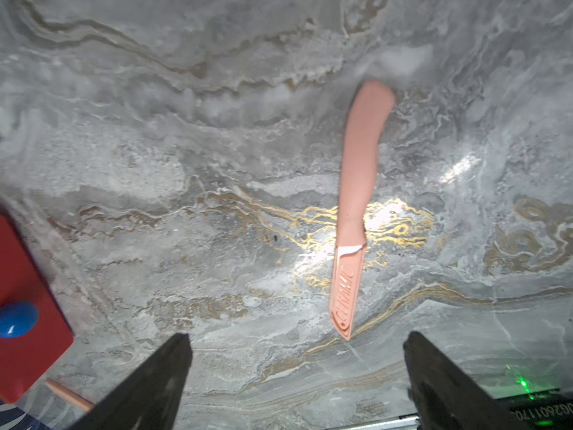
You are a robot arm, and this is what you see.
**Question:** Which object has the greater depth, the point at (279, 388) or the point at (242, 212)?
A: the point at (279, 388)
B: the point at (242, 212)
**Answer:** A

**Question:** What's the range from the camera to the point at (241, 42)?
A: 171 mm
B: 121 mm
**Answer:** B

**Question:** Looking at this photo, is the point at (250, 283) or the point at (433, 78) farther from where the picture was taken?
A: the point at (433, 78)
B: the point at (250, 283)
**Answer:** B

**Question:** delta depth the point at (371, 392) vs the point at (524, 137)?
A: 74 mm
B: 117 mm
**Answer:** B

**Question:** Distance from the point at (242, 212) to the point at (433, 78)?
A: 129 mm
B: 70 mm
**Answer:** A

**Question:** In three-dimensional space, how far apart are the point at (241, 42) and the point at (250, 283)?
A: 74 mm
B: 153 mm
**Answer:** B

